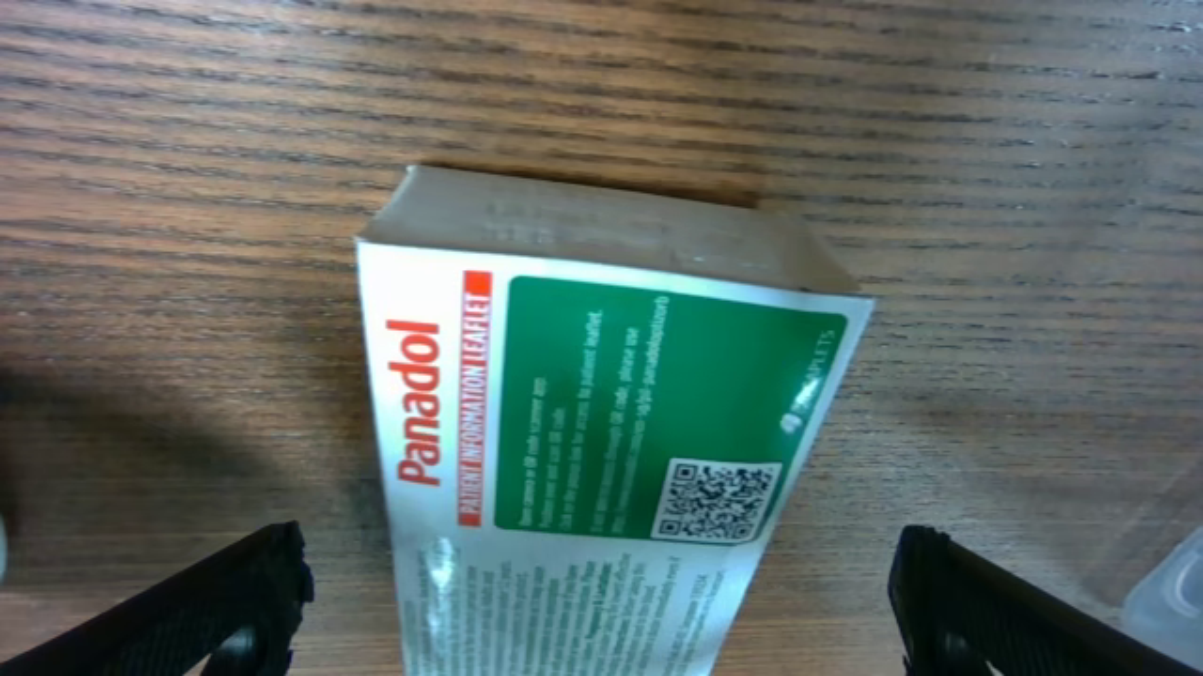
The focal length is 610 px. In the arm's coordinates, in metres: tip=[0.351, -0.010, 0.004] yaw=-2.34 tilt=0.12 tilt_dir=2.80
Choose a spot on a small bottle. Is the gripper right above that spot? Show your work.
Small bottle: at (1162, 603)
Going straight down, the gripper lands at: (598, 555)
Gap right in the picture ≈ 0.137 m
Gap up in the picture ≈ -0.051 m
Picture right, in the arm's axes = (cos(yaw), sin(yaw)) = (cos(-2.34), sin(-2.34)) = (-0.696, -0.718)
Picture up, in the arm's axes = (-sin(yaw), cos(yaw)) = (0.718, -0.696)
Move = gap right * picture right + gap up * picture up = 0.137 * (-0.696, -0.718) + (-0.051) * (0.718, -0.696) = (-0.132, -0.063) m
Goal = tip + move = (0.351, -0.010) + (-0.132, -0.063) = (0.219, -0.073) m
Length of the move = sqrt((-0.132)^2 + (-0.063)^2) = 0.146 m
Lined up (within 0.02 m)? 0.146 >= 0.02, so no
